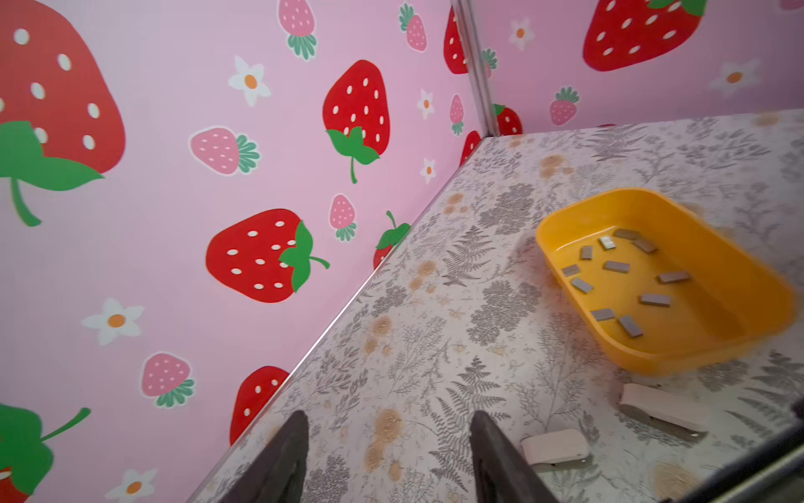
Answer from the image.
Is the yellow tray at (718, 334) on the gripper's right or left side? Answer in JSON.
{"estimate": "right"}
